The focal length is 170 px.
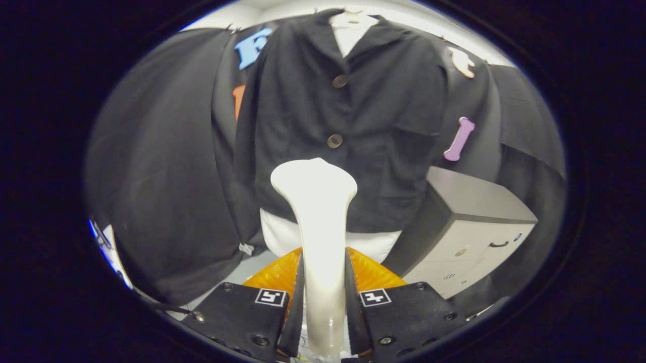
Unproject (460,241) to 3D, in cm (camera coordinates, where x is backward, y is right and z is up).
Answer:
(-23.1, 26.5, -12.2)

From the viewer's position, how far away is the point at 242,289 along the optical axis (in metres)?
0.064

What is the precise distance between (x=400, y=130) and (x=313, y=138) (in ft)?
0.483

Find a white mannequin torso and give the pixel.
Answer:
[353,30]

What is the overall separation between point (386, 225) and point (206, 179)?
982 mm

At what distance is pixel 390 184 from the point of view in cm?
27.7

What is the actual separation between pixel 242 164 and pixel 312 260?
0.303 meters

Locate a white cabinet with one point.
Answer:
(474,242)

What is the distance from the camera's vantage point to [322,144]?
26.5 cm

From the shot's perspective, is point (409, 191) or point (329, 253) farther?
point (409, 191)

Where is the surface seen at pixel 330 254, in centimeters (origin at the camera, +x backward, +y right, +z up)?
(-11.7, 0.3, -5.8)

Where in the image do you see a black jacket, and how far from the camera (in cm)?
[348,136], 25.2 cm

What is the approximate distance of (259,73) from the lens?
0.238 metres

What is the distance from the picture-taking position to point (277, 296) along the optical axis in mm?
64

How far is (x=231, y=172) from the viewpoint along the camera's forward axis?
89.1cm

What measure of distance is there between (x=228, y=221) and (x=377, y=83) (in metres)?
1.196

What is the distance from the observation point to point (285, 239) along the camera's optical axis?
0.362m

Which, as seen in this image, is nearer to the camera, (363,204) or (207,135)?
(363,204)

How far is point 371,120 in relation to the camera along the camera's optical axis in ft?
0.789

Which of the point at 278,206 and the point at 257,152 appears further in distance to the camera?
the point at 278,206

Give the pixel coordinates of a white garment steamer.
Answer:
(318, 201)
